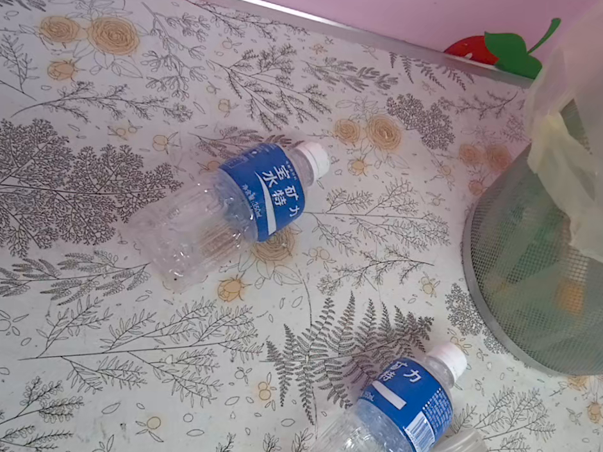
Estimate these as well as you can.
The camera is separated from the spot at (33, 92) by 0.396 metres.
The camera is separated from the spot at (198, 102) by 0.427 metres.
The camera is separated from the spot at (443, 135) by 0.483 metres.
